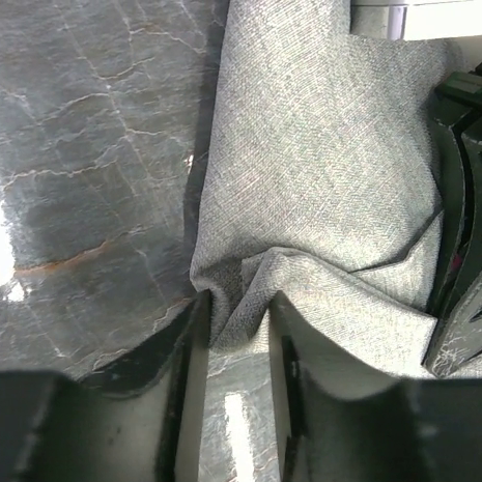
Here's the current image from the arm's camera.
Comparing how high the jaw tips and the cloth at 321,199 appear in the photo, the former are lower.
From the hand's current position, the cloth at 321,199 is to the right.
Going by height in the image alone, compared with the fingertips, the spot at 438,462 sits lower.
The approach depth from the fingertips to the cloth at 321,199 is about 3.7 centimeters.
